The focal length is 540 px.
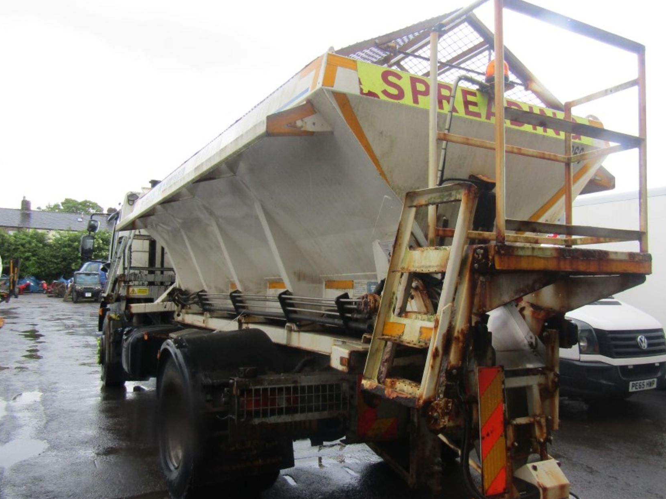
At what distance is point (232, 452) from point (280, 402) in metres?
0.58

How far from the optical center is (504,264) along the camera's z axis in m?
2.31

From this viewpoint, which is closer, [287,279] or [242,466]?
[242,466]

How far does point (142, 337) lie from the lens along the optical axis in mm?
6147

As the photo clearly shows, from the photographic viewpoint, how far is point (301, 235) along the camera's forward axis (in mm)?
4165

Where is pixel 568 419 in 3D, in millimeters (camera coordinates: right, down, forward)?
(2921, 2113, 6584)

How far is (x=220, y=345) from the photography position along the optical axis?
3811 mm

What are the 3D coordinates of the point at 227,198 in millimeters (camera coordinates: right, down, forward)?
(-901, -439, 4641)

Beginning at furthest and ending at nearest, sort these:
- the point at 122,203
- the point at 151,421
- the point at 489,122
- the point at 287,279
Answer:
the point at 122,203 → the point at 151,421 → the point at 287,279 → the point at 489,122

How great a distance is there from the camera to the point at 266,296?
4366 mm

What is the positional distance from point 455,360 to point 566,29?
190 centimetres

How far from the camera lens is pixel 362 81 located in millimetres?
2969

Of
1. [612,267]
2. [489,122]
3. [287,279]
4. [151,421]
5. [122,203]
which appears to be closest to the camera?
[612,267]

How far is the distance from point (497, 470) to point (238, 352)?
78.5 inches

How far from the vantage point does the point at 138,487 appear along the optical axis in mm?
4225

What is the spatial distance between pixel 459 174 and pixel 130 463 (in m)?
3.79

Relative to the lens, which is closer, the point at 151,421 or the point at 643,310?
the point at 151,421

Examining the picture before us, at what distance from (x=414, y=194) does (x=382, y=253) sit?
75 centimetres

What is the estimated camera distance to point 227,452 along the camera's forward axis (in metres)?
3.53

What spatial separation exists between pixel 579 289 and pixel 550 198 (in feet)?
4.07

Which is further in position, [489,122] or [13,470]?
[13,470]

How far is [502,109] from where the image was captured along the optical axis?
2.49m

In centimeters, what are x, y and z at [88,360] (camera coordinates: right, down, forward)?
(-485, 221, 1070)
